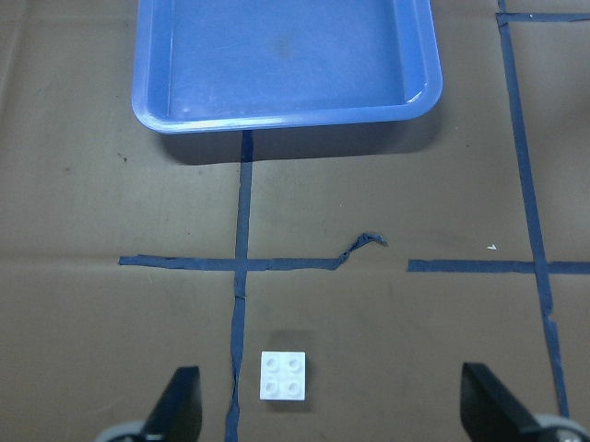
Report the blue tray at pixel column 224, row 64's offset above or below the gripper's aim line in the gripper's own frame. The gripper should go 17.9 cm up.
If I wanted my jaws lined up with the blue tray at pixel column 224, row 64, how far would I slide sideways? My estimate is 8.2 cm left.
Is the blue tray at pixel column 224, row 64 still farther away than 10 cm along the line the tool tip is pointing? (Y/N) Y.
